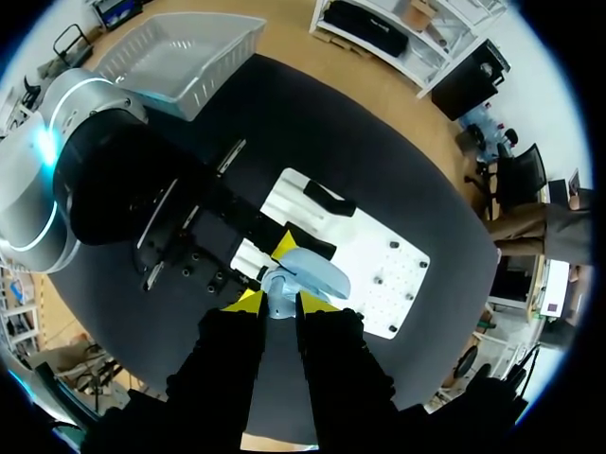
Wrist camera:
(1) Estimate, in the real 3D scene, the distance from pixel (125, 252) to pixel (407, 234).
Solution: Approx. 45.1 cm.
(2) Please identify which of pixel (233, 87) and pixel (125, 252) is nearest the camera.
Solution: Pixel (125, 252).
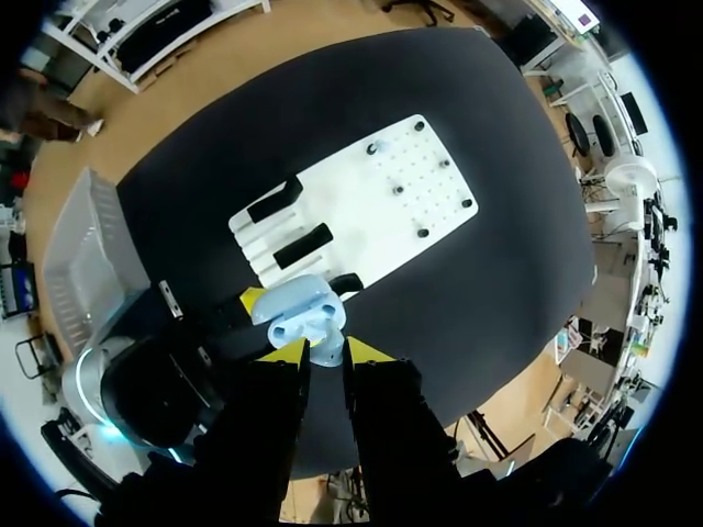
(3) Estimate, in the real 3D scene, the distance from pixel (419, 294) to pixel (421, 366).
Solution: Approx. 10.9 cm.
